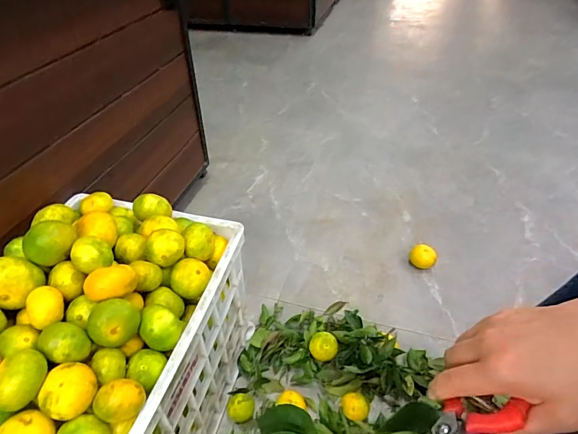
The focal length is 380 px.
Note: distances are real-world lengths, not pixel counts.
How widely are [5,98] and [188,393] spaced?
51.1 cm

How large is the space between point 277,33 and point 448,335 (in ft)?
6.619

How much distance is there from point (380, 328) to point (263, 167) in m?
0.654

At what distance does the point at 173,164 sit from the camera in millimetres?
1115

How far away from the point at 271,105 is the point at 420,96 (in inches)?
24.22

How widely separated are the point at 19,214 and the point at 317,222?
70.4 centimetres

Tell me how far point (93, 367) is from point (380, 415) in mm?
504

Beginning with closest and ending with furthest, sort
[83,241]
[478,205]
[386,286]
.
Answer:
[83,241], [386,286], [478,205]

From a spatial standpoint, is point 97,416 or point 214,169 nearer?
point 97,416

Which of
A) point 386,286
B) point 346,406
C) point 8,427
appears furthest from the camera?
point 386,286

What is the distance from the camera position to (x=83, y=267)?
0.467 m

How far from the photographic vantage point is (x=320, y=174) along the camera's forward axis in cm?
123.5

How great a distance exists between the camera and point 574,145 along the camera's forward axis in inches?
49.78

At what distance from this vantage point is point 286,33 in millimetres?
2229

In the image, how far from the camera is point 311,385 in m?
0.742

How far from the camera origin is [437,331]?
0.828m

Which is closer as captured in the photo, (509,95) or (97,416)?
(97,416)

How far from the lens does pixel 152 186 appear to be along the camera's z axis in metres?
1.121

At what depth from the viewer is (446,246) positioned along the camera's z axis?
3.302 feet

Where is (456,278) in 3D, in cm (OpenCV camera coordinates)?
(39.3, 14.5, 92.5)

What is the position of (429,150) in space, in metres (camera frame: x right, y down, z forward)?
(0.470, -0.224, 1.310)

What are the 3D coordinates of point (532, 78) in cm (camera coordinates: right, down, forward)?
(98.1, -56.0, 160.0)
